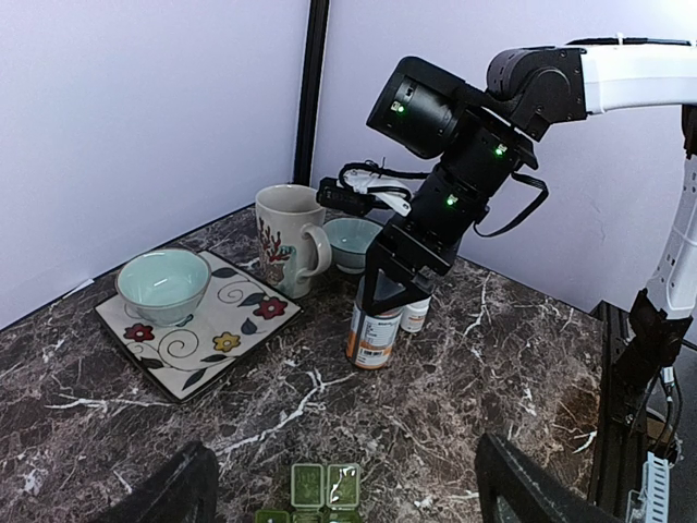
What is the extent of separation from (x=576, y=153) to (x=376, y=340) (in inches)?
19.08

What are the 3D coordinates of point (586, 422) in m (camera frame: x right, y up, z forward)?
(0.313, -0.201, 0.373)

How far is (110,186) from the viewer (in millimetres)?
492

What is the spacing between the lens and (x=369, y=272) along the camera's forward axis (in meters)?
0.331

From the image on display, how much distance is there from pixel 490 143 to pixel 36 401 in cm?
52.0

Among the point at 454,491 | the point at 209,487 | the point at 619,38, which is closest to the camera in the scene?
the point at 209,487

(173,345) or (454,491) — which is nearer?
(454,491)

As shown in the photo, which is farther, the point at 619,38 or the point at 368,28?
the point at 368,28

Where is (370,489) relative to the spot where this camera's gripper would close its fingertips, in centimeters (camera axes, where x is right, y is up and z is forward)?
(2.6, -15.5, 21.0)

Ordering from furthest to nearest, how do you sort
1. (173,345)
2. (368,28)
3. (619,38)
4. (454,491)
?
(368,28) > (173,345) > (454,491) > (619,38)

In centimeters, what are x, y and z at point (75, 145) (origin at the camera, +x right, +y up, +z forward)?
(-36.8, 16.4, 41.4)

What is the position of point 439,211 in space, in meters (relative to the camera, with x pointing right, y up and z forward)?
(0.083, 0.043, 0.302)

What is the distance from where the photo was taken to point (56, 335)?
387 mm

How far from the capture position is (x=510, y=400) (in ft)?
1.321

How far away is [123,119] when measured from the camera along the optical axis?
464mm

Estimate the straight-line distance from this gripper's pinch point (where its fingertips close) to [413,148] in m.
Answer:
0.240

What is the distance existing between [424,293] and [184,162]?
48.7 cm

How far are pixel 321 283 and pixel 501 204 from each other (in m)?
0.377

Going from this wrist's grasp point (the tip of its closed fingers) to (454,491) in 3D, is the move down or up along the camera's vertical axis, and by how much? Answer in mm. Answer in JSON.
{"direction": "down", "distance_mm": 166}

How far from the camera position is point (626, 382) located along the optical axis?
40.6 centimetres

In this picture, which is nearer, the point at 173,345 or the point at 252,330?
the point at 173,345

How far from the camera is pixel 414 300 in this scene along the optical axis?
0.324 m

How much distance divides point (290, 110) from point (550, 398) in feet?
2.408

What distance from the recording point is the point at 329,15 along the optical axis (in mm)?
689

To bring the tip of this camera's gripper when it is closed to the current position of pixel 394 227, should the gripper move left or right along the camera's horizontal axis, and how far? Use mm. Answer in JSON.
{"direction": "right", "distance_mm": 42}

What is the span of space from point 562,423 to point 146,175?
2.285 feet

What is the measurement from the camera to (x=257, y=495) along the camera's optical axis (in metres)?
0.285
